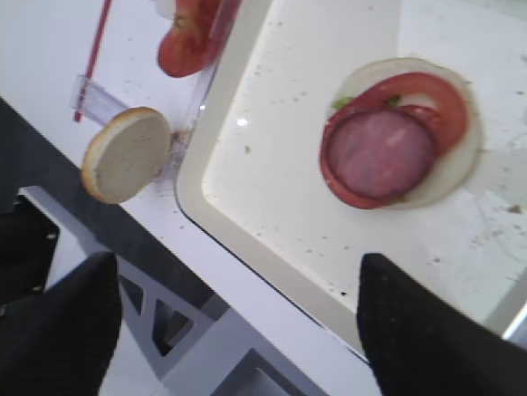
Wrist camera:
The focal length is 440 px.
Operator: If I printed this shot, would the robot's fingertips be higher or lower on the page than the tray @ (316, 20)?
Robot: lower
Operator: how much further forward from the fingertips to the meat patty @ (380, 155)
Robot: 14.0 centimetres
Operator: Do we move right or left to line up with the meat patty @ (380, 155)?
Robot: right
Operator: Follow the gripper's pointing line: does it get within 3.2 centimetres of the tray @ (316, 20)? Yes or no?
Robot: no
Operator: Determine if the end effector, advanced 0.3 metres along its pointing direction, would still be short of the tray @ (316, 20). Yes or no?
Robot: no
